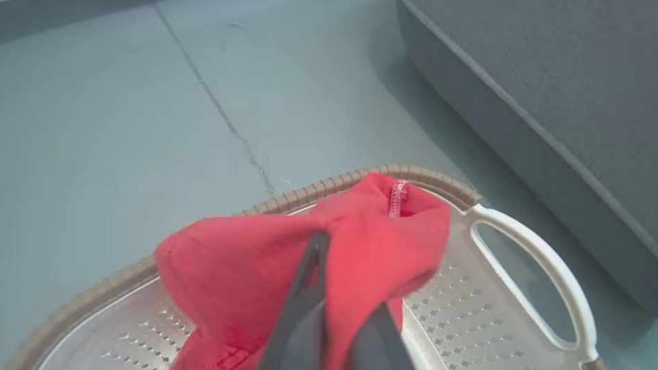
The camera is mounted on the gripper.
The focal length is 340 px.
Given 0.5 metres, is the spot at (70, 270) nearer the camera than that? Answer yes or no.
Yes.
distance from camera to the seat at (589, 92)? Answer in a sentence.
From the lens, the seat at (589, 92) is about 0.267 metres away.
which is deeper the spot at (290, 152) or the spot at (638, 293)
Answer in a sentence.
Between the spot at (290, 152) and the spot at (638, 293), the greater distance from the camera belongs to the spot at (290, 152).
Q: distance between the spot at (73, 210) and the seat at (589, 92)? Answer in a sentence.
The direct distance between the spot at (73, 210) and the seat at (589, 92) works out to 0.488 metres.
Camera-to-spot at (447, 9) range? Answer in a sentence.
From the viewpoint of this photo, the spot at (447, 9) is 0.344 metres away.
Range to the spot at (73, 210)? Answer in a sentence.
By my estimate, the spot at (73, 210) is 0.349 metres from the camera.
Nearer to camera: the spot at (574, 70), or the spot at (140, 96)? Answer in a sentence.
Between the spot at (574, 70) and the spot at (140, 96), the one that comes first in depth is the spot at (574, 70).
